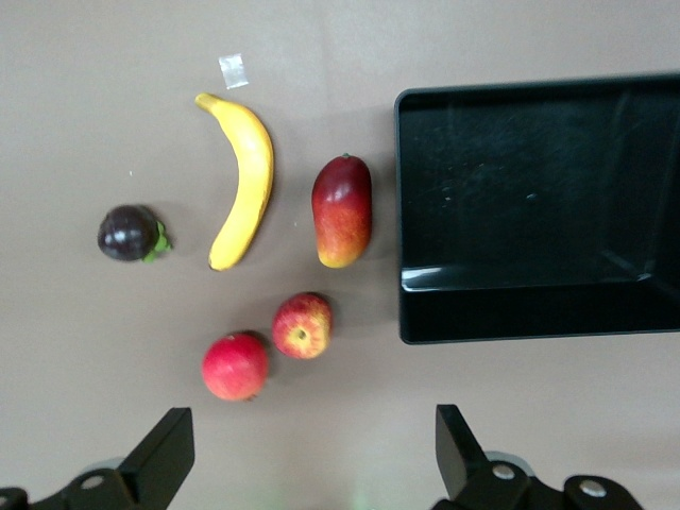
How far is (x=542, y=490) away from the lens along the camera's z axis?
4.10 inches

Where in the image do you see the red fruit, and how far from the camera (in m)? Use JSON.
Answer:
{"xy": [235, 364], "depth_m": 0.475}

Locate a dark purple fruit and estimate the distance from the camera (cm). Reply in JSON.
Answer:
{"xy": [130, 233], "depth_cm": 42.9}

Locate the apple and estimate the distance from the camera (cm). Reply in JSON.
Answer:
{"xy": [302, 324], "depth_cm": 45.5}

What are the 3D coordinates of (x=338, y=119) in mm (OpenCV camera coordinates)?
(-5, -148, 434)

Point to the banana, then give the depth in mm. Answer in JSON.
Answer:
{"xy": [241, 181], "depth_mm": 424}

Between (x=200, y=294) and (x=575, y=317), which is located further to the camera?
(x=200, y=294)

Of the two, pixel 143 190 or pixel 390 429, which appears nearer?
pixel 143 190

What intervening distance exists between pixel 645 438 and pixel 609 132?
0.442 metres

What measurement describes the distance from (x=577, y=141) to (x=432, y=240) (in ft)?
0.606

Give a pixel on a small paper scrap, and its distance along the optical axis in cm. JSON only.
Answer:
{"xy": [232, 69], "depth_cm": 41.7}

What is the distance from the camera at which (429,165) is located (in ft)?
1.473

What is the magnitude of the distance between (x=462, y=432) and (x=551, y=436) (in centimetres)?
56.3

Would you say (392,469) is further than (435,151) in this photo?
Yes

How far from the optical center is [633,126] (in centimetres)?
43.2

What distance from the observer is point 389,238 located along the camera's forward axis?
18.91 inches

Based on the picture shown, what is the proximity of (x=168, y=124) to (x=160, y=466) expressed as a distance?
0.399 metres

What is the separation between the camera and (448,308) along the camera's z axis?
18.34 inches

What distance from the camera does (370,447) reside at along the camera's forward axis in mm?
597

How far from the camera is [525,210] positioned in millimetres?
466

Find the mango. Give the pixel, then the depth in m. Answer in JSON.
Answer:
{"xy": [342, 210], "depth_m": 0.410}

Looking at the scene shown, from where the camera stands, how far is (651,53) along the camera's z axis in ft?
1.336

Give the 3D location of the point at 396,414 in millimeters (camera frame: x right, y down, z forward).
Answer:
(75, 217, 574)
